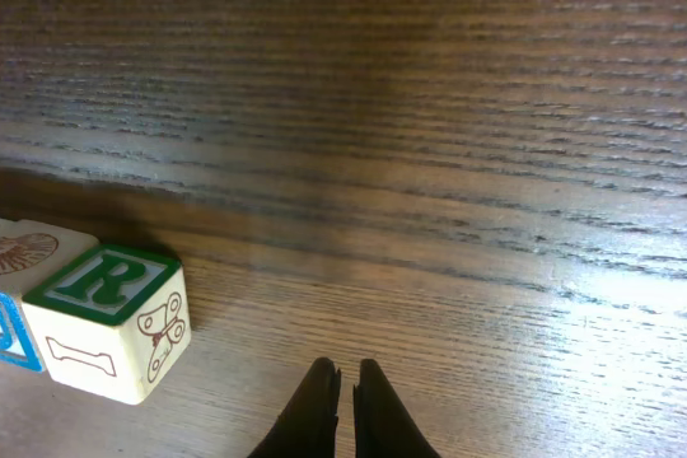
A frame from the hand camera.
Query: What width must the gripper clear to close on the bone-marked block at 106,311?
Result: Approx. 4.6 centimeters
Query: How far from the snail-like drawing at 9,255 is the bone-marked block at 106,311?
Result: Approx. 3.9 centimeters
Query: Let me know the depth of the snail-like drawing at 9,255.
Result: Approx. 11.6 centimeters
